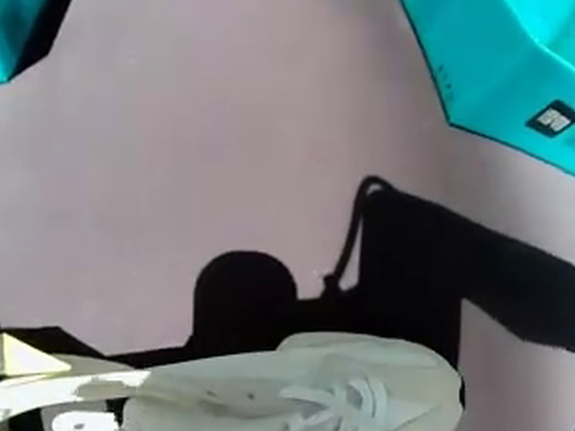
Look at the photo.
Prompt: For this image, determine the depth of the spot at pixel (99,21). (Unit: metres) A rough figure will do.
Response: about 0.31 meters

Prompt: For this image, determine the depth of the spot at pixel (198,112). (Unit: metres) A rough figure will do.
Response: about 0.30 meters

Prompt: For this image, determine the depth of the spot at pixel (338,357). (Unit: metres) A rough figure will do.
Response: about 0.19 meters

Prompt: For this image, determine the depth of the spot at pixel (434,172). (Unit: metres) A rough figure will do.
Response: about 0.34 meters

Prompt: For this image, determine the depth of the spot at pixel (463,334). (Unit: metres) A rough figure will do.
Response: about 0.29 meters

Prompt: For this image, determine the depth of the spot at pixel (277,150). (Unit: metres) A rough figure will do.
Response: about 0.30 meters

